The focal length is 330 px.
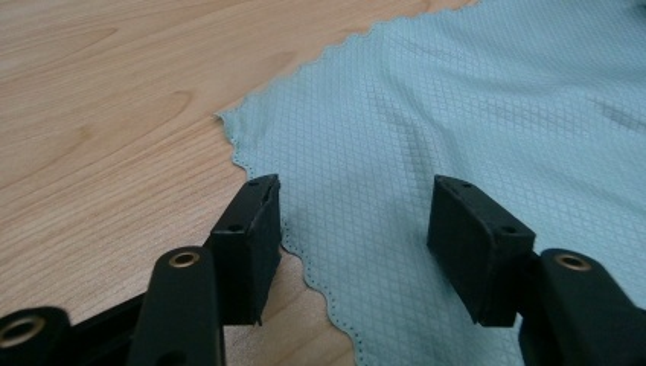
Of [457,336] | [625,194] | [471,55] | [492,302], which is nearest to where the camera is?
[492,302]

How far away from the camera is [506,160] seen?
12.4cm

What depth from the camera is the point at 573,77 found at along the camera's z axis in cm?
14.8

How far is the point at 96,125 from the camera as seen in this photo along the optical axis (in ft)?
0.44

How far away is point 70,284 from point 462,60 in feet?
0.58

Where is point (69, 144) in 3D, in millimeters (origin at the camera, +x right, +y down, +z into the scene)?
(-100, -15, 129)

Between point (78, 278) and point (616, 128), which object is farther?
point (616, 128)

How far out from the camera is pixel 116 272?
10.3cm

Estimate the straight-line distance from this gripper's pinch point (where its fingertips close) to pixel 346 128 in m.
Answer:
0.04

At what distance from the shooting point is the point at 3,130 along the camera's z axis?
0.433ft

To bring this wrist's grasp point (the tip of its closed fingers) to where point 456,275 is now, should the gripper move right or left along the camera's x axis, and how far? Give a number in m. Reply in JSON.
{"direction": "right", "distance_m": 0.022}

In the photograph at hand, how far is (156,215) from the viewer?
0.370 feet

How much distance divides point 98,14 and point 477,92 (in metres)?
0.19

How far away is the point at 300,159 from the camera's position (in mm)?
125

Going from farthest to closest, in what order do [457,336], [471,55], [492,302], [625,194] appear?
1. [471,55]
2. [625,194]
3. [457,336]
4. [492,302]

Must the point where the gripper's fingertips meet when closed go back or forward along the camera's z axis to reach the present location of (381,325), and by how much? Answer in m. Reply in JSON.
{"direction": "back", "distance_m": 0.018}

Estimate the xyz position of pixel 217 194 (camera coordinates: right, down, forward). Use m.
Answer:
(-0.038, 0.004, 0.117)

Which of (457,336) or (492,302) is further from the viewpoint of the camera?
(457,336)

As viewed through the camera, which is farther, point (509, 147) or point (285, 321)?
point (509, 147)

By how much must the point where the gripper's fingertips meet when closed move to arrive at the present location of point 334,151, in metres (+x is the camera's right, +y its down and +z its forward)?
(-0.005, -0.020, 0.014)

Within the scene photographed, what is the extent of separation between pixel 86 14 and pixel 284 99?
12.5cm

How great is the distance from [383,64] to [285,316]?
0.12 meters

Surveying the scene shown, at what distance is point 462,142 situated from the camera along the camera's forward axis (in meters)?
0.13

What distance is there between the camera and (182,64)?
0.15m

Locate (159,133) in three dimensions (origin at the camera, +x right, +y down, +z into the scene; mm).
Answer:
(-65, -20, 131)

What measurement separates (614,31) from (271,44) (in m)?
0.17

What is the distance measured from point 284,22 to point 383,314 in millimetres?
146
